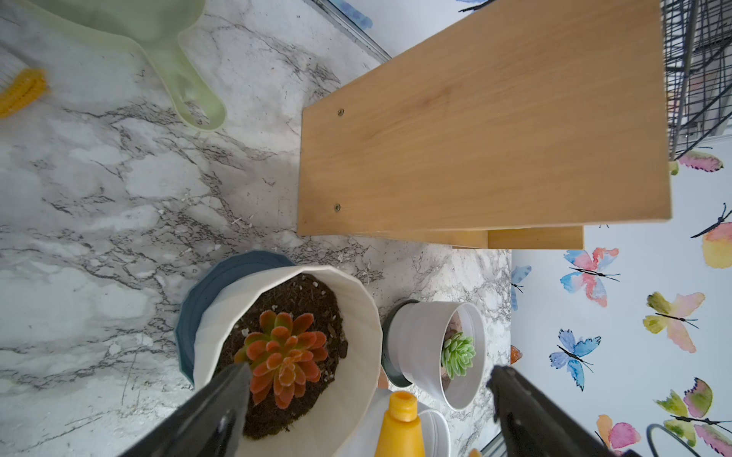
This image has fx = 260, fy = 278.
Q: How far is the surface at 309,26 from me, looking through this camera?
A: 0.336 m
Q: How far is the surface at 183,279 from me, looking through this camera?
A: 0.235 m
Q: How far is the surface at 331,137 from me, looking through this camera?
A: 0.284 m
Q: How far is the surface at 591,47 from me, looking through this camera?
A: 0.144 m
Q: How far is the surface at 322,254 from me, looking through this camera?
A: 0.337 m
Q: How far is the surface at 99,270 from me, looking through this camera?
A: 0.199 m
